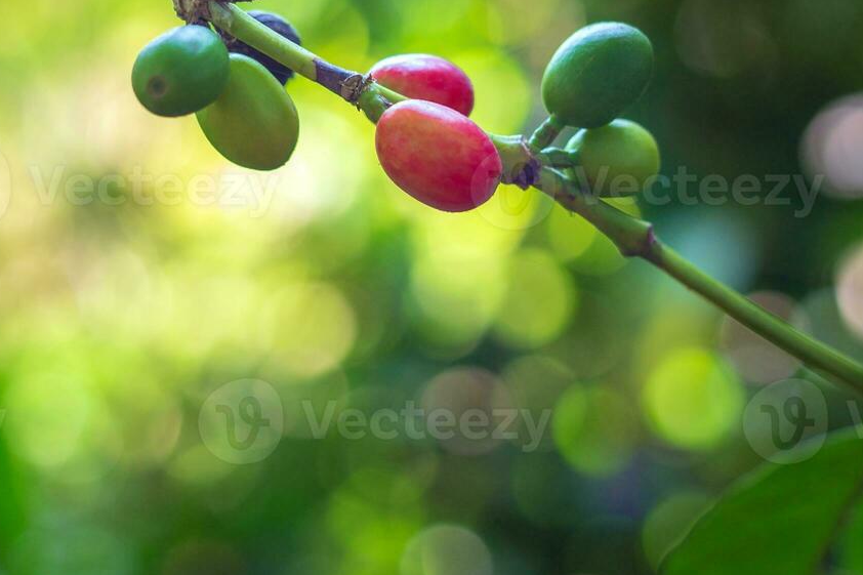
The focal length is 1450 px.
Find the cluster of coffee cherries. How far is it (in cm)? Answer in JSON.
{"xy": [422, 112], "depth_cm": 15.8}
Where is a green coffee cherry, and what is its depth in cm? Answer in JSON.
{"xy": [251, 117], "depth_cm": 16.2}
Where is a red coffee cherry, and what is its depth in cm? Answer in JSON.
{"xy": [437, 157], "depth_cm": 15.6}
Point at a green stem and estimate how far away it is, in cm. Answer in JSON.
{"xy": [720, 292], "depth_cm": 17.0}
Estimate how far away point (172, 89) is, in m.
0.153
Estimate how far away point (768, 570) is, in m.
0.241
